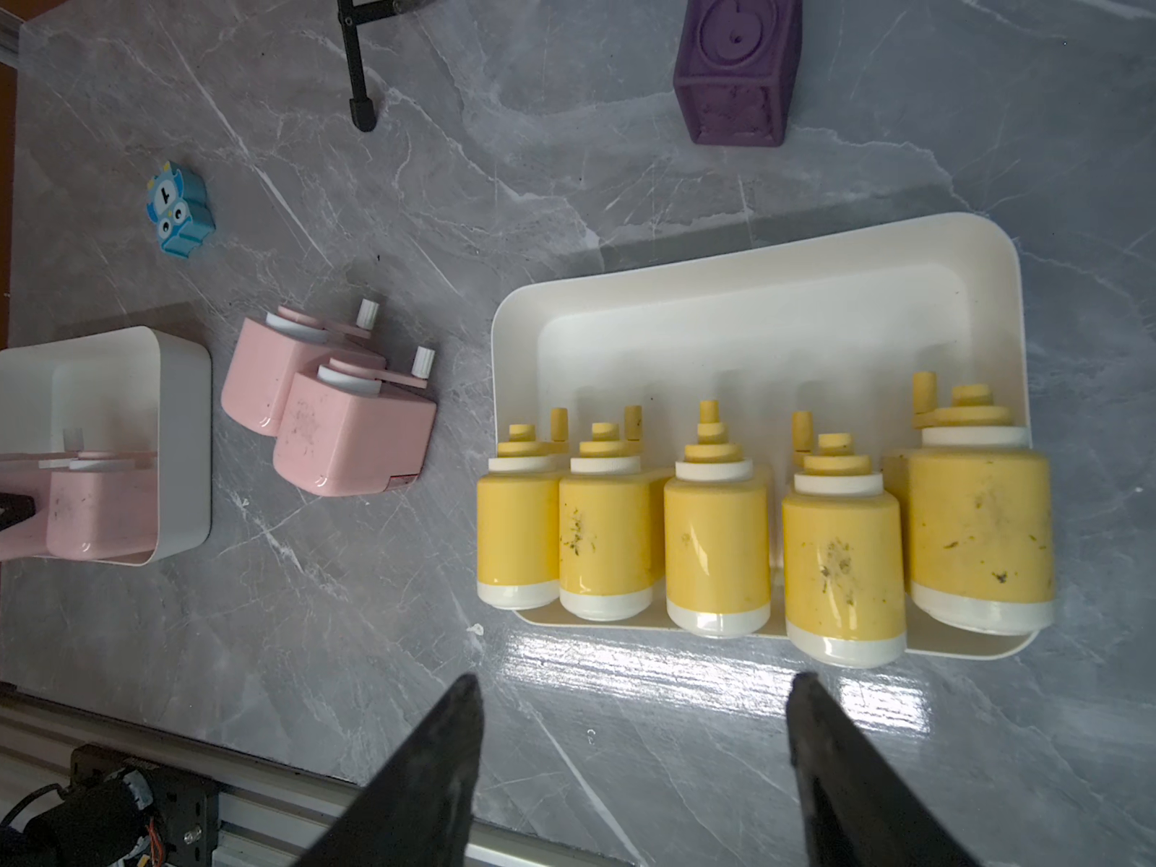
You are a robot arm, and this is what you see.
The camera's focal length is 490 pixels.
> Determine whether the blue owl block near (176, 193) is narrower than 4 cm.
Nope.
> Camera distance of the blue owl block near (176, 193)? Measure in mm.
Approx. 435 mm.
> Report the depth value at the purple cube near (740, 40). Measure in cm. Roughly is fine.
Approx. 24 cm.
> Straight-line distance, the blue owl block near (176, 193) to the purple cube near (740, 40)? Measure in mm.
Approx. 503 mm.
